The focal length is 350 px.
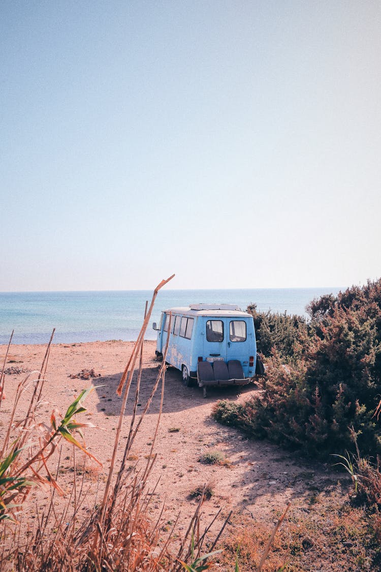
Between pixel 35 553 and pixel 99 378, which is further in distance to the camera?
pixel 99 378

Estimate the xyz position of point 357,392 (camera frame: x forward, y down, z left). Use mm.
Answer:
(6492, 1965, -3074)

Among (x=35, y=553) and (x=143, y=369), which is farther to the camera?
(x=143, y=369)

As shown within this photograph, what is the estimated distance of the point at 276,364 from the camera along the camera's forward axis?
8477mm

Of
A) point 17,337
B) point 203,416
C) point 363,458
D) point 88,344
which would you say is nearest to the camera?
point 363,458

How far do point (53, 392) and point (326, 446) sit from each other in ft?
27.9

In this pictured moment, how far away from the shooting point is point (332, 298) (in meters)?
17.9

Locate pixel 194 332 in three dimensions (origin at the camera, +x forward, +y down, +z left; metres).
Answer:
(10.73, 1.42, -0.12)

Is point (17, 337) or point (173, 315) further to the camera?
point (17, 337)

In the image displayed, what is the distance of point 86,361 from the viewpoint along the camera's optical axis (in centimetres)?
1719

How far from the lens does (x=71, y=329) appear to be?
50812mm

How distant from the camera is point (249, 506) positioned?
477cm

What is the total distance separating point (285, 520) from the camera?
14.3 ft

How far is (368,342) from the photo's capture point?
22.6ft

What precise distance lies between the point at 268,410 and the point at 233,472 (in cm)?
187

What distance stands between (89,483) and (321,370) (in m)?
4.67

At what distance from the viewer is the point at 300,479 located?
5555 millimetres

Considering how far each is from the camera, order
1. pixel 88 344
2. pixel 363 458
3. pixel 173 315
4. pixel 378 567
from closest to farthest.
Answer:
pixel 378 567
pixel 363 458
pixel 173 315
pixel 88 344

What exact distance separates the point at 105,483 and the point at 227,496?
6.31 ft

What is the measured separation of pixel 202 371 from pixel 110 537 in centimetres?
829

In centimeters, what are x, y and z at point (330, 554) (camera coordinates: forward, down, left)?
(375, 286, -149)

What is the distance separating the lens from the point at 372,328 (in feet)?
25.2

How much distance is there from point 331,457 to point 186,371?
6021 millimetres
